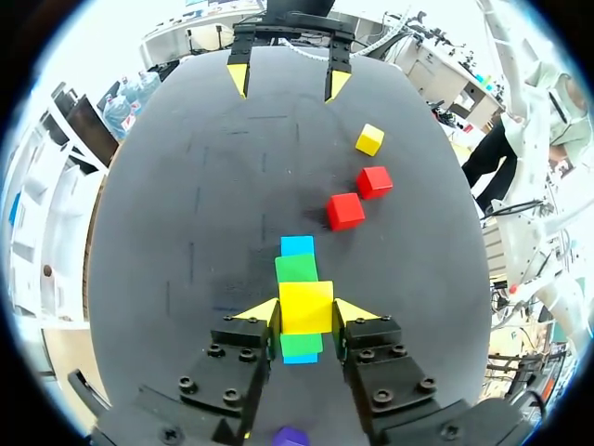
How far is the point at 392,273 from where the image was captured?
0.215m

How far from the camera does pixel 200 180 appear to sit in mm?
222

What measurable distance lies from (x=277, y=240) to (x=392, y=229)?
0.142 meters

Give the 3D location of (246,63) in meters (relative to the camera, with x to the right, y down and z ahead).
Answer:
(-0.059, -0.163, 0.137)

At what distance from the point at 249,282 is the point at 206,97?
1.136 feet

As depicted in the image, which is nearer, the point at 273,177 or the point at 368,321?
the point at 368,321

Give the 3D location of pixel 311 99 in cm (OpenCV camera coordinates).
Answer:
(1.0, -22.7, 29.6)

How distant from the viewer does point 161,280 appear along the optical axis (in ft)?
0.581

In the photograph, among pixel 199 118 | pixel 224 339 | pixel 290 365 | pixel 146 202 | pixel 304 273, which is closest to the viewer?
pixel 224 339

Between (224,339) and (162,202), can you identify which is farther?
(162,202)

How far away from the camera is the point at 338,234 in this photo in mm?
222

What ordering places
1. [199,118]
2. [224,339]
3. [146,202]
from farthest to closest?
[199,118] → [146,202] → [224,339]

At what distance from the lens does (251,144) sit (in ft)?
0.814

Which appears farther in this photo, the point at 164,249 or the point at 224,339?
the point at 164,249

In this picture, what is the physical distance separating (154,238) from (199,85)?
336mm

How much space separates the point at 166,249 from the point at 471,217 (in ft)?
1.563

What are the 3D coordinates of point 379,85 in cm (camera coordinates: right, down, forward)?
(17.6, -34.2, 35.5)

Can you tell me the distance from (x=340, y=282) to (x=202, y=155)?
0.801 ft

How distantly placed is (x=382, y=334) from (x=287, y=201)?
184 millimetres

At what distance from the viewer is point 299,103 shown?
0.289 meters

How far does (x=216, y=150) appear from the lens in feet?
0.786

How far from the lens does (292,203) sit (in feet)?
0.745

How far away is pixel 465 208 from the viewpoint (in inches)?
10.52
